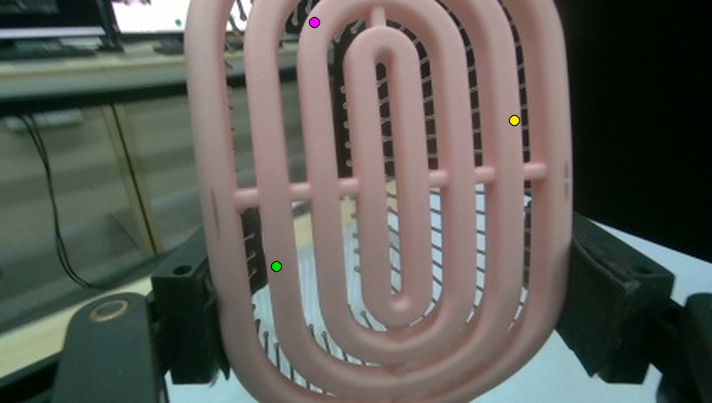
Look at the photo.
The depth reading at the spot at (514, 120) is 0.065 metres.
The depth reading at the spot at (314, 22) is 0.063 metres.
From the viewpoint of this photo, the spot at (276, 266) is 0.061 metres away.
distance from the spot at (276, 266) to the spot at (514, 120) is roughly 0.049 metres
